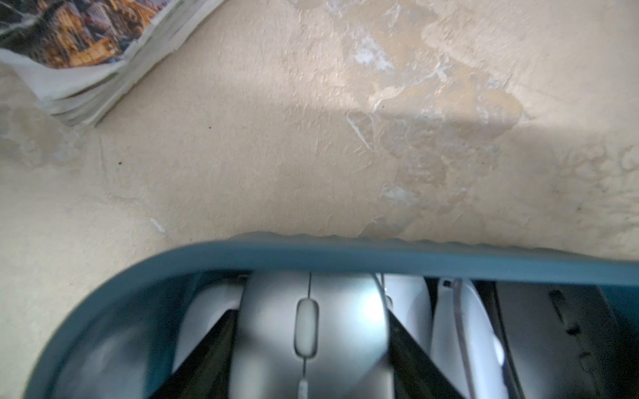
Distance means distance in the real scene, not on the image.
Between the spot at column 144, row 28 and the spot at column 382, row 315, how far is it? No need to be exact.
Somewhere around 13 centimetres.

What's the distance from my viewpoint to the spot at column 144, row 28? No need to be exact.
Close to 9 centimetres.

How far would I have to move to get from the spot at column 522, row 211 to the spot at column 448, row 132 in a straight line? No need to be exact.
Looks like 5 centimetres.

